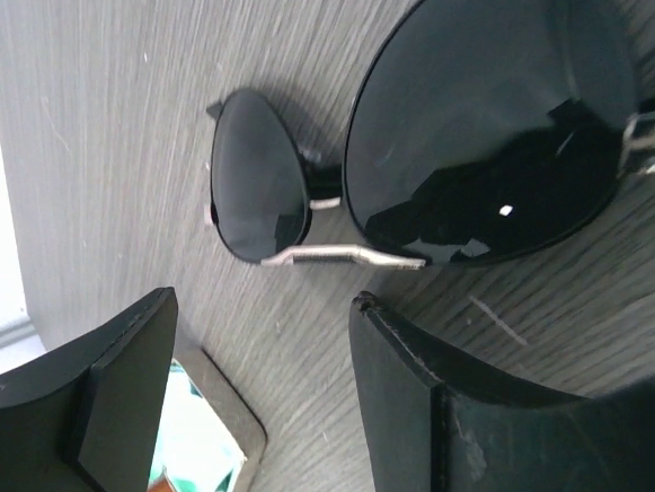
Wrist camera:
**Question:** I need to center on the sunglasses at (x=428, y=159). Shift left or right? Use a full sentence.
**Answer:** Aligning the TCP with the sunglasses at (x=428, y=159) requires a shift to the right.

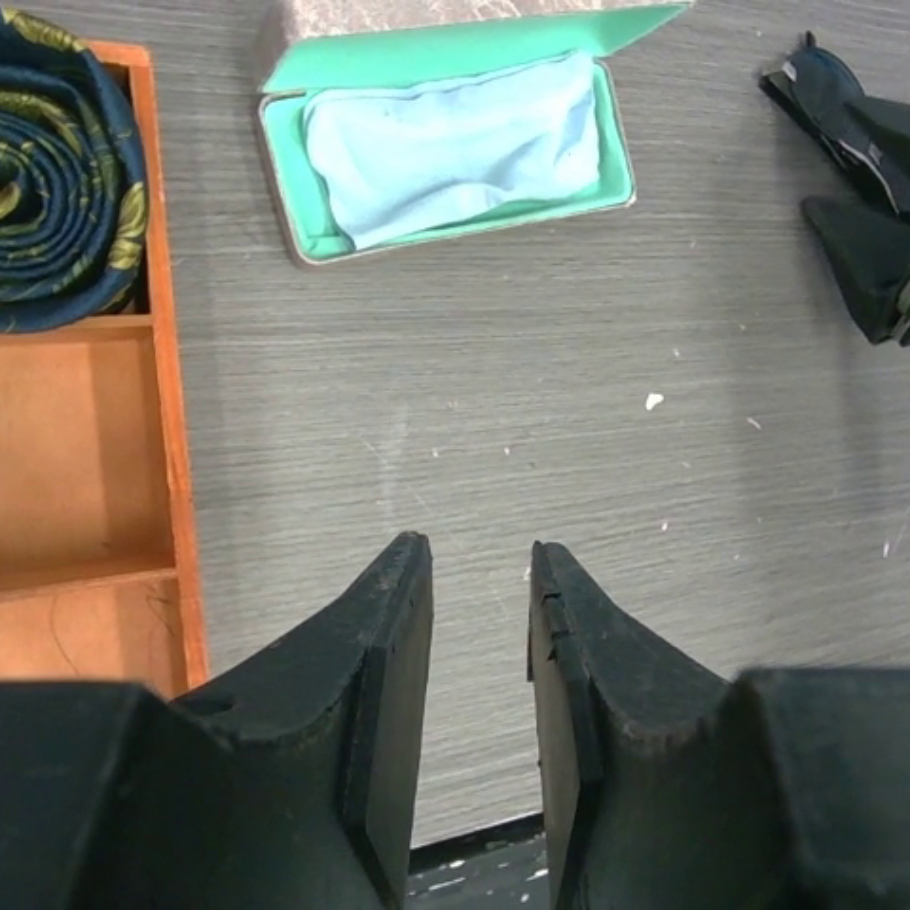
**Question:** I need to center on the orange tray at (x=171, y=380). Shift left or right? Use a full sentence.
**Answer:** Aligning the TCP with the orange tray at (x=171, y=380) requires a shift to the left.

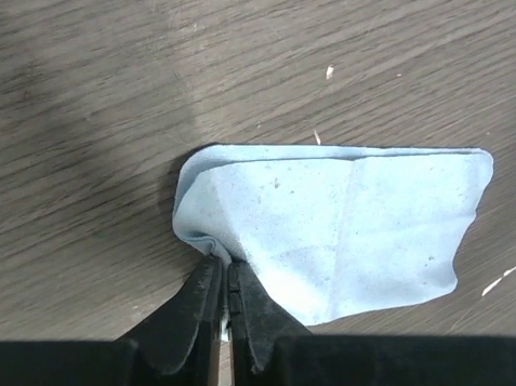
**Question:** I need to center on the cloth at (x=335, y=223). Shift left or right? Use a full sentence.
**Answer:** Aligning the TCP with the cloth at (x=335, y=223) requires a shift to the right.

